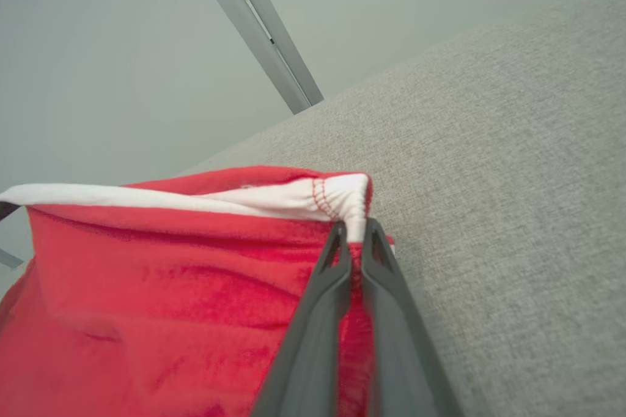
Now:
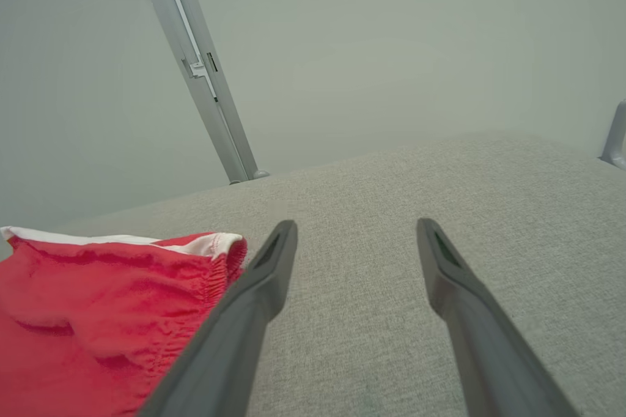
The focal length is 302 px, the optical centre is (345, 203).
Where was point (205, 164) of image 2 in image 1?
[266, 104]
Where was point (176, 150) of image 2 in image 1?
[233, 94]
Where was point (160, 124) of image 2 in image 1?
[208, 67]
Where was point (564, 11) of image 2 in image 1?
out of view
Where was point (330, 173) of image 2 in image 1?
[431, 60]
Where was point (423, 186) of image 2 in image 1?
[624, 32]
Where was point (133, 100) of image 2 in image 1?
[173, 45]
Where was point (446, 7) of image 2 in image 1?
out of view
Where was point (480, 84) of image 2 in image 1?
out of view
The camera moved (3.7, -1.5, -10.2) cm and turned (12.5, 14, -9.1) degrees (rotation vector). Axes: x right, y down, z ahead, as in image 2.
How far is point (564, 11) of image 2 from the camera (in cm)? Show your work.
Match in image 1: out of view, so can't triangulate
Depth ≈ 60.2 cm
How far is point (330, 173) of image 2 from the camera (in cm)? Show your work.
Match in image 1: (431, 60)
Lens distortion: small
Without the rotation = (431, 60) rotated by (-12.5, -14, 9.1) degrees = (366, 146)
Parallax in x = 366 − 330 = 36 px
Pixels from centre = 366 − 345 = 21 px
Depth = (focal length × move right − pixels from centre × move ahead) ÷ parallax = (302 × 3.7 − 21 × (-10.2)) ÷ 36 = (1117.4 − (-214.2)) ÷ 36 = 1331.6 ÷ 36 = 37.0 cm
